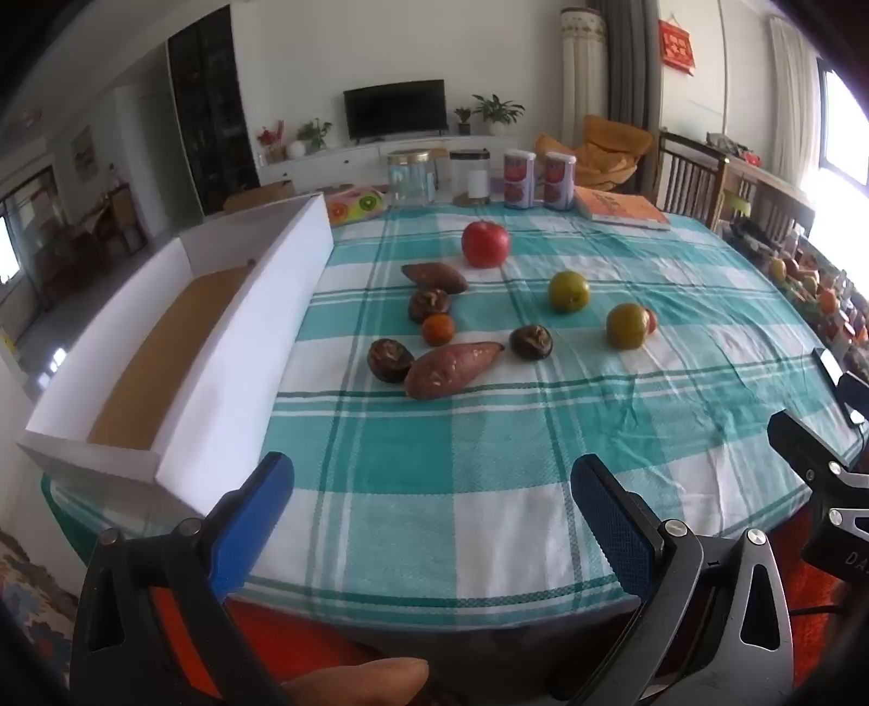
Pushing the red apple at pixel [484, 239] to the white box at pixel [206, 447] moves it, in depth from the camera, closer
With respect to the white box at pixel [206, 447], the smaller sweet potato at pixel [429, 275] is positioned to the right in the frame.
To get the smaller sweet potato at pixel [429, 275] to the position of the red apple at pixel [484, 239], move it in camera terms 7.0cm right, 5.7cm up and 2.5cm forward.
